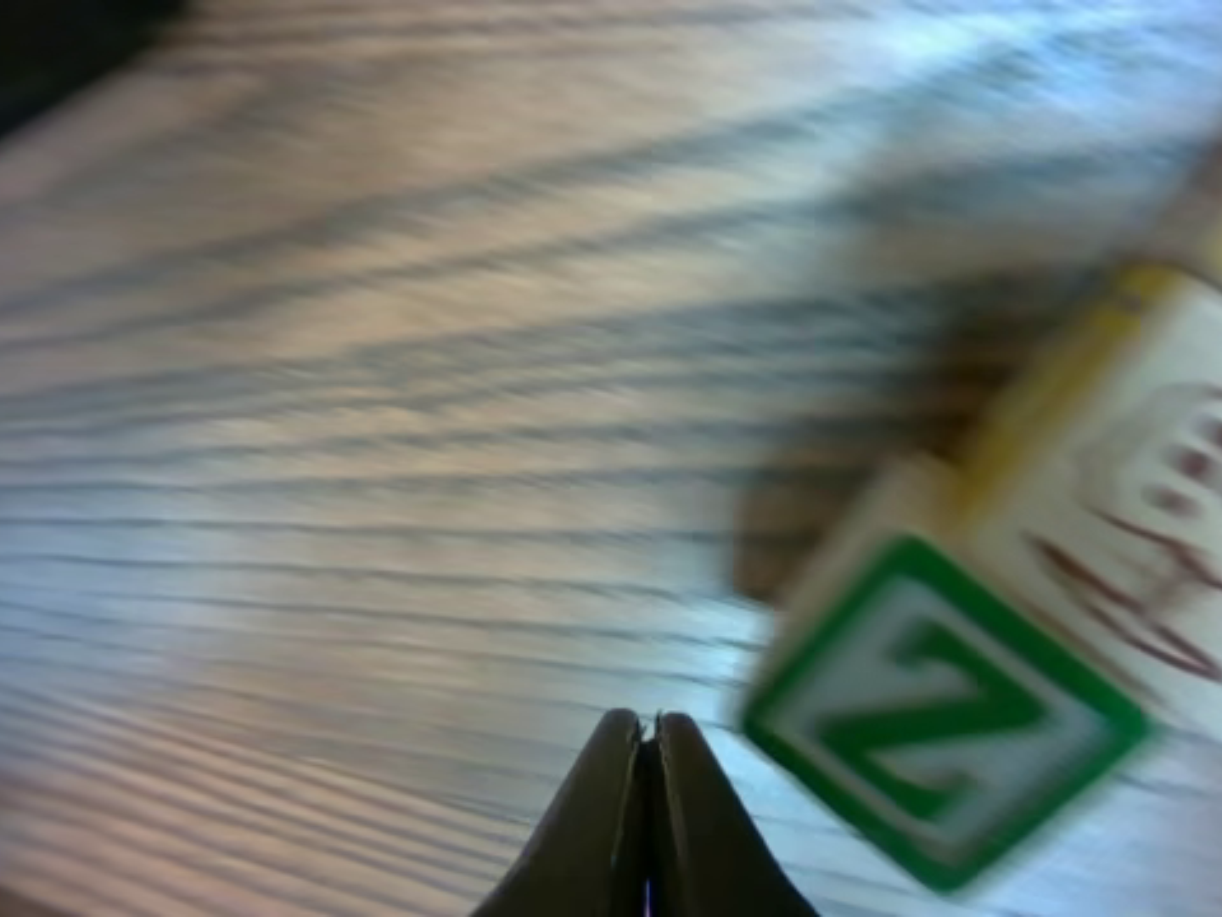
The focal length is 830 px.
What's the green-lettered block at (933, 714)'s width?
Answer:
3 centimeters.
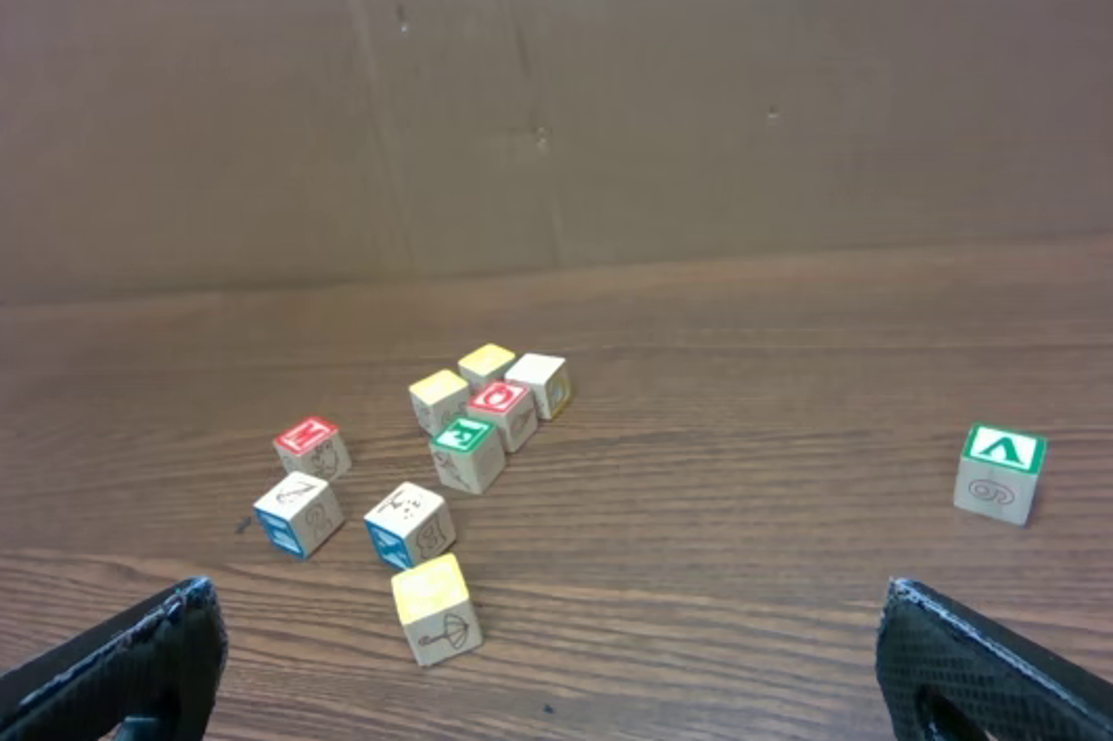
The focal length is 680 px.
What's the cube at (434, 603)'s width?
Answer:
3 centimeters.
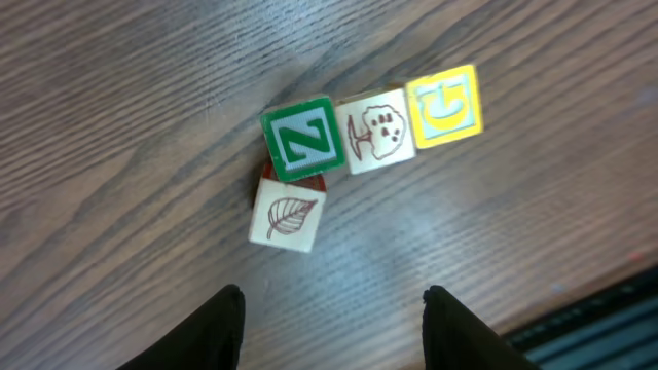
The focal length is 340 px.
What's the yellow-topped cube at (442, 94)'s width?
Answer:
3 centimeters.
